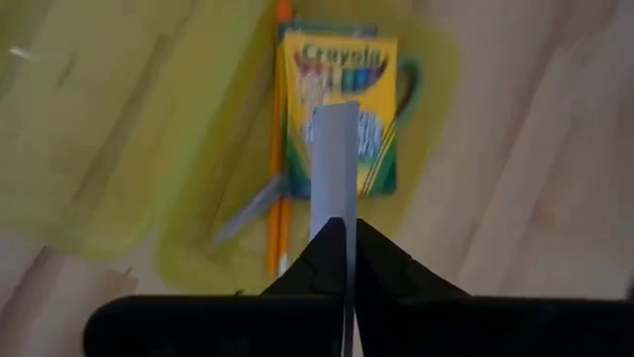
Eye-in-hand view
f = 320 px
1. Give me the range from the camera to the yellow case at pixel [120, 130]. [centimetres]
Maybe 20.0 cm.
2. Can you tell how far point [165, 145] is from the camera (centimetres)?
Estimated at 20.7 cm.
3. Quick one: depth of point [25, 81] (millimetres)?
Roughly 185 mm.
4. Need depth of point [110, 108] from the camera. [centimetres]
Maybe 19.8 cm.
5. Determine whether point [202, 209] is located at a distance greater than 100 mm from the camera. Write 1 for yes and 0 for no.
1
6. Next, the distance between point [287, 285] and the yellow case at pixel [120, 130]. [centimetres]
18.8 cm or so.
